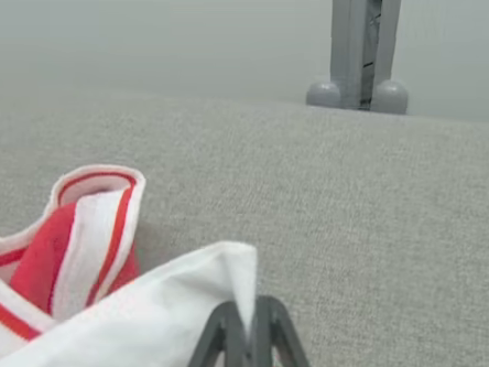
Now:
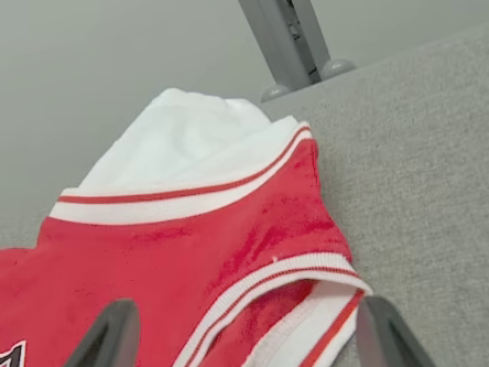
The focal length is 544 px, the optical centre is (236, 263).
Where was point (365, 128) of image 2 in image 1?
[442, 191]
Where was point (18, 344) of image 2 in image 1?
hidden
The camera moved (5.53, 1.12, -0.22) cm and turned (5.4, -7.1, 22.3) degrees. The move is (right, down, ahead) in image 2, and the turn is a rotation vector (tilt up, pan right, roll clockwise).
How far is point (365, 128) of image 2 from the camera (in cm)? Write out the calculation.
Same point in image 1: (442, 191)
Lens distortion: small
Without the rotation = (442, 191) rotated by (-5.4, 7.1, -22.3) degrees = (482, 151)
Parallax in x = 482 − 365 = 117 px
Pixels from centre = 482 − 236 = 246 px
Depth = (focal length × move right − pixels from centre × move ahead) ÷ parallax = (544 × 5.53 − 246 × (-0.22)) ÷ 117 = (3008.32 − (-54.12)) ÷ 117 = 3062.44 ÷ 117 = 26.2 cm
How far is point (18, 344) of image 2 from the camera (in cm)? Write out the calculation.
Same point in image 1: hidden, so can't triangulate
Depth by eye ≈ 23.6 cm
